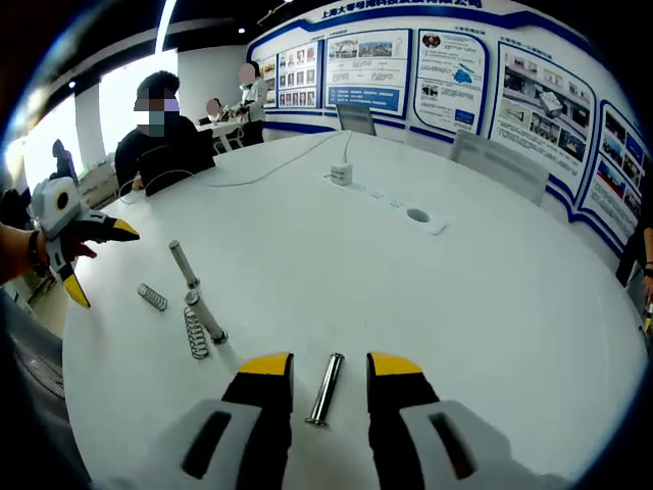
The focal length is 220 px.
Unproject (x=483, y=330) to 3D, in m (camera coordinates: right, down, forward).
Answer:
(0.155, 0.079, 0.169)

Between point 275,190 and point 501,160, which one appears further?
point 501,160

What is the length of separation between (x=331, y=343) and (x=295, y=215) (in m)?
0.204

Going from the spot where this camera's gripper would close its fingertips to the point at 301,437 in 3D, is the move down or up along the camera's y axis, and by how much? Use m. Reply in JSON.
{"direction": "down", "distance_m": 0.063}

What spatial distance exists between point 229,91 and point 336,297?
4753mm

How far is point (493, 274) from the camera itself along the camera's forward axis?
231 mm

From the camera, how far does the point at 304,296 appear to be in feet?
0.664

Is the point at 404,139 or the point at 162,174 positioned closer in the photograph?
the point at 162,174

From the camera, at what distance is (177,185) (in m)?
0.440

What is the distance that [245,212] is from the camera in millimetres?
320

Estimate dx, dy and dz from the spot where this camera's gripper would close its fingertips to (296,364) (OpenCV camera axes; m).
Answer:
(-0.031, 0.025, 0.024)

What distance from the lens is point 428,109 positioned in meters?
1.519

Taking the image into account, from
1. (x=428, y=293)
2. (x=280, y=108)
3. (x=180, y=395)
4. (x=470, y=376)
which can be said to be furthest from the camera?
(x=280, y=108)

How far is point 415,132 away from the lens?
174.3 cm

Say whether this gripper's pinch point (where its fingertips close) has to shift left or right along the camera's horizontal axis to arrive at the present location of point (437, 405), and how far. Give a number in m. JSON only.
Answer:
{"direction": "right", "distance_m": 0.033}

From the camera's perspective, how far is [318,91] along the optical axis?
2.275 m

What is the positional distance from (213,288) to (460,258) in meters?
0.304

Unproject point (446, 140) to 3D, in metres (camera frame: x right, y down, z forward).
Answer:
(1.049, -1.022, 1.559)

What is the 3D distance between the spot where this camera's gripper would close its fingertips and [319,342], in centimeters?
4.4

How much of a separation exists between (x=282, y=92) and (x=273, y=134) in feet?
2.752

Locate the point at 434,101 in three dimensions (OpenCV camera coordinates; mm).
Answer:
(934, -1368, 1426)

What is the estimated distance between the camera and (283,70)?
2464 mm

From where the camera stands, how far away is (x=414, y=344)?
164 millimetres

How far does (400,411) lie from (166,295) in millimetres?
246

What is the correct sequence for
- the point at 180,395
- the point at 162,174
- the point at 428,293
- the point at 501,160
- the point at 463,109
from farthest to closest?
the point at 463,109 → the point at 501,160 → the point at 162,174 → the point at 428,293 → the point at 180,395

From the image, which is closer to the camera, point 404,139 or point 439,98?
point 439,98

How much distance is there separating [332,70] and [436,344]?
2931 millimetres
